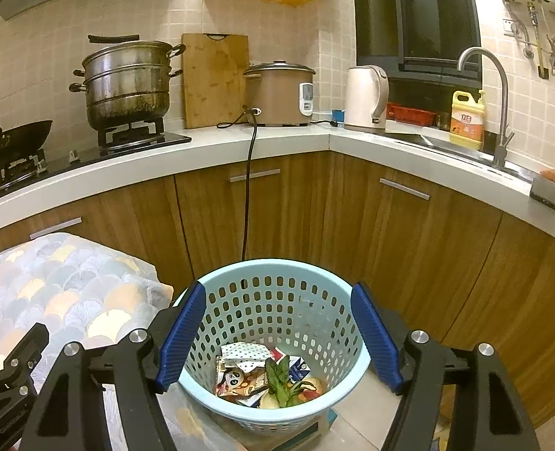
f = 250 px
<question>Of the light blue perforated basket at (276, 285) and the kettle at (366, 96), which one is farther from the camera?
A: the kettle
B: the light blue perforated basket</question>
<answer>A</answer>
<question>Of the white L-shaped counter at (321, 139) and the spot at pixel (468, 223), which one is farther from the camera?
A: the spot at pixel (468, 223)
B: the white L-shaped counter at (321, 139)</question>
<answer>B</answer>
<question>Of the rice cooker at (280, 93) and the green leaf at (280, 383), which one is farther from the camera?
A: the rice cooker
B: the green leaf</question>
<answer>A</answer>
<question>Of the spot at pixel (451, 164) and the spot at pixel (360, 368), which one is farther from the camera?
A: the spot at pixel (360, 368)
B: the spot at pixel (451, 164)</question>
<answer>B</answer>
